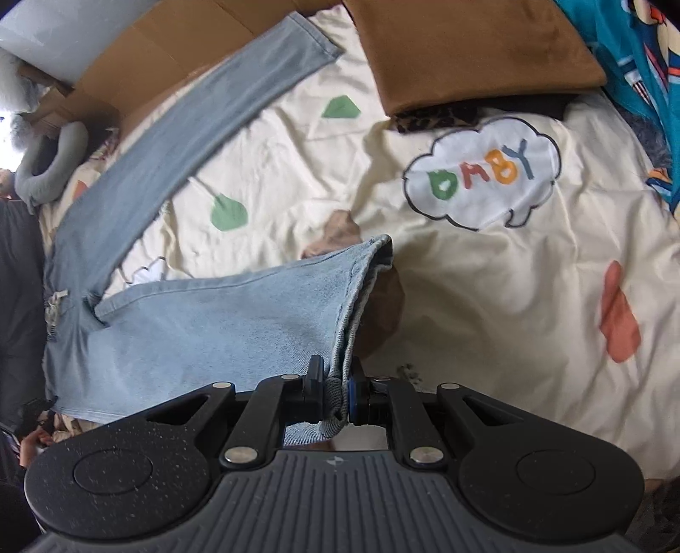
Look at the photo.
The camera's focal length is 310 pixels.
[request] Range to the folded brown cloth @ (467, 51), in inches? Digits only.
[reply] 9.8
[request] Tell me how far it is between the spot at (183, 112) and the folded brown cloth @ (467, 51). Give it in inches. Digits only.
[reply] 21.5
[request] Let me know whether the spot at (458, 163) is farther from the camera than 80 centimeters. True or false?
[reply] false
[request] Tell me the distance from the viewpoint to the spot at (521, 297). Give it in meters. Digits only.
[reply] 0.267
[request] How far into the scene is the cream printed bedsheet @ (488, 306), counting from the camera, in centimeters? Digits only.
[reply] 28.1
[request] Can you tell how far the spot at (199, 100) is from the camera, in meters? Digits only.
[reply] 0.511
